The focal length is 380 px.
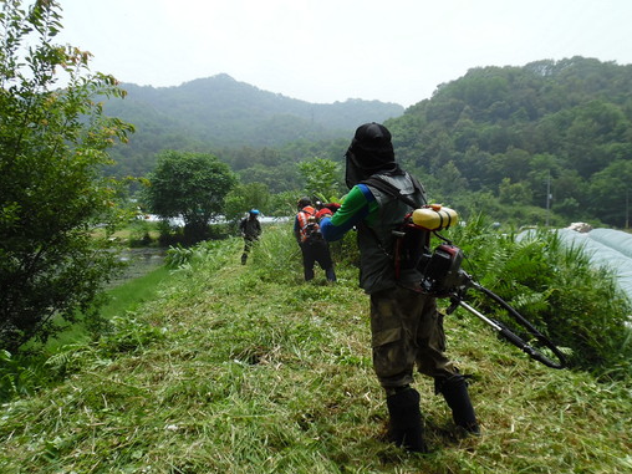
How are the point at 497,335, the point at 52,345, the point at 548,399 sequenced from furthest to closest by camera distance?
the point at 52,345 → the point at 497,335 → the point at 548,399

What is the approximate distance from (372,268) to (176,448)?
1.59 m

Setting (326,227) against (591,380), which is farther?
(591,380)

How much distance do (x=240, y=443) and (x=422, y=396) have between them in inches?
56.5

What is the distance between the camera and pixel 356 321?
4.52 metres

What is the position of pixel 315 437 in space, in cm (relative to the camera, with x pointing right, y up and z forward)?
(-1, -131, 240)

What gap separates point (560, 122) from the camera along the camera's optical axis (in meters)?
68.4

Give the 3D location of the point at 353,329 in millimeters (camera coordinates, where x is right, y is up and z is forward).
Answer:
(426, -1045, 4225)

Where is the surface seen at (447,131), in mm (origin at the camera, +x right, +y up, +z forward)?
(25502, 20481, 74571)

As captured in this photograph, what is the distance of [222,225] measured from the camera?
3048 cm

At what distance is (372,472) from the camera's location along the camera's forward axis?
207 cm

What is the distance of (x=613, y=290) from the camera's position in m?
5.59

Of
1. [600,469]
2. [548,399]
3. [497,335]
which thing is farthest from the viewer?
[497,335]

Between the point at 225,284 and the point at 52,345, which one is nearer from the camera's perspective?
the point at 52,345

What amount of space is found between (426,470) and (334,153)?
70.0m

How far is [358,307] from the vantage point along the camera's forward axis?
16.4 feet

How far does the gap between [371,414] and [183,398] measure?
4.58 ft

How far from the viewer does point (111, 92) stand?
4.74 meters

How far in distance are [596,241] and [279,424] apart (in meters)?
18.8

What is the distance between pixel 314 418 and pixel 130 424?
1.23 meters

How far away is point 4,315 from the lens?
13.6 ft

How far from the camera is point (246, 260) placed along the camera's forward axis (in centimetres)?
1080
